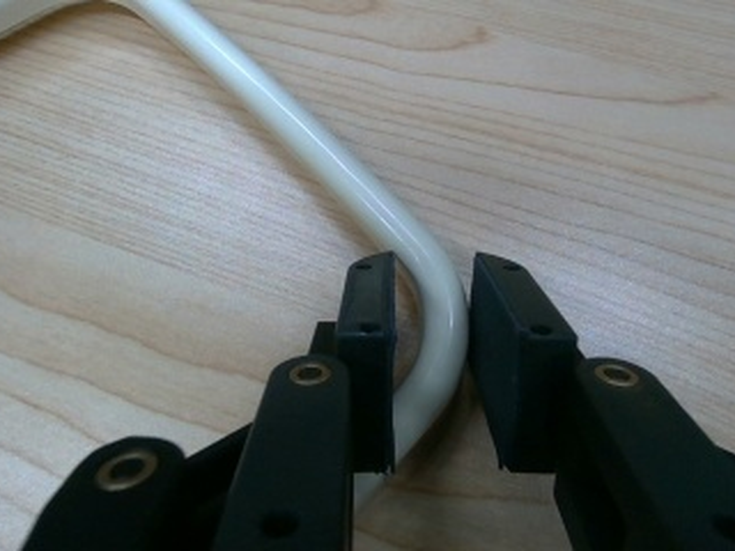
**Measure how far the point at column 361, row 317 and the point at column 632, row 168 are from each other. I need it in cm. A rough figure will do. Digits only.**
9

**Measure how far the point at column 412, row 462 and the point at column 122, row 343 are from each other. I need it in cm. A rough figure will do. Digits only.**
7

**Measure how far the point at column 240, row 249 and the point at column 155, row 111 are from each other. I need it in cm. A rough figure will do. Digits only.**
5

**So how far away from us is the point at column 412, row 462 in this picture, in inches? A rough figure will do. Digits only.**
4

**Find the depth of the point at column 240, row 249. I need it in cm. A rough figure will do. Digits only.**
12

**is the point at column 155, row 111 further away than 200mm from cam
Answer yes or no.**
no

